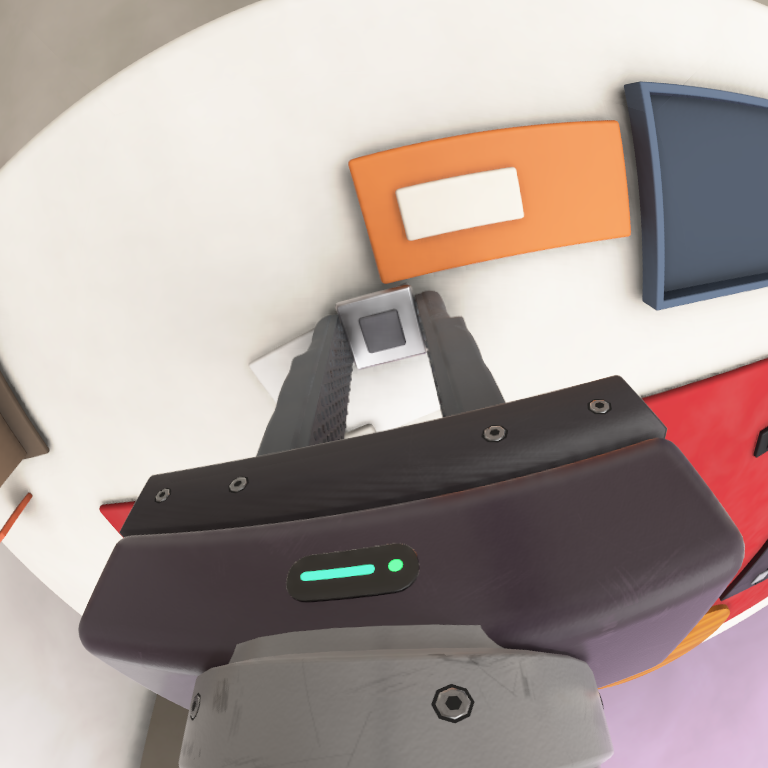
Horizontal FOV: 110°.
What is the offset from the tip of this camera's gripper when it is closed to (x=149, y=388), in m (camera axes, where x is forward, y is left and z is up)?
(0.019, 0.135, -0.029)

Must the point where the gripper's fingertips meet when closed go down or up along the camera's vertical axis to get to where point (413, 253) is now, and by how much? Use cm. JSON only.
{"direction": "up", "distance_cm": 2.7}

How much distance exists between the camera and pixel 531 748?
2.4 centimetres

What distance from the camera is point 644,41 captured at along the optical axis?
0.355ft

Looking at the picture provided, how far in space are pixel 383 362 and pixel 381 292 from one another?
0.112 feet

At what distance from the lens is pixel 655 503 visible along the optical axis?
0.147 ft

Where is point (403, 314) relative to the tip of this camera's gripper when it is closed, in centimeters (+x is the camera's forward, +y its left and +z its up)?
(-1.0, -0.9, 0.4)

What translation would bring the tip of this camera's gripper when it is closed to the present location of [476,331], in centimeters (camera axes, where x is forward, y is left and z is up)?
(0.5, -4.5, -0.1)

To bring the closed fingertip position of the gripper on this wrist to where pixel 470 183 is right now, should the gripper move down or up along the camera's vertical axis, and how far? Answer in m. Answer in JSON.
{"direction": "up", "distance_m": 0.052}

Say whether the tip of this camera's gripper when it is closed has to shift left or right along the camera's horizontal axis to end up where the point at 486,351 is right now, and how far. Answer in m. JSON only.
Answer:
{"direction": "right", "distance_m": 0.052}

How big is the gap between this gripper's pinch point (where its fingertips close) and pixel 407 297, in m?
0.020

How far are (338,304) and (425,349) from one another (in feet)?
0.148

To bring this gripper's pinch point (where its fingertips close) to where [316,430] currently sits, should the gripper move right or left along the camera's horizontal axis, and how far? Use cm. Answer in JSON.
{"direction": "left", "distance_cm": 1.8}

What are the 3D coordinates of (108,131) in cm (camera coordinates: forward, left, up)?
(12.9, 13.0, 11.9)

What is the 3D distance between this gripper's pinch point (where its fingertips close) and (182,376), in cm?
11.3

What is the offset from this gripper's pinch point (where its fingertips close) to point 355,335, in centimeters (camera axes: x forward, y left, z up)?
(-0.5, 1.2, -0.5)

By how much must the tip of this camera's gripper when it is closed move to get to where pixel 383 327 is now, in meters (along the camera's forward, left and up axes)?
(-0.010, 0.000, -0.002)

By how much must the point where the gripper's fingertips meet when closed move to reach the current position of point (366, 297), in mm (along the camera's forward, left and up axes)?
(-13, 7, 11)

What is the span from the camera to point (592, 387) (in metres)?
0.071

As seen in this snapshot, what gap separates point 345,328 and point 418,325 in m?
0.033
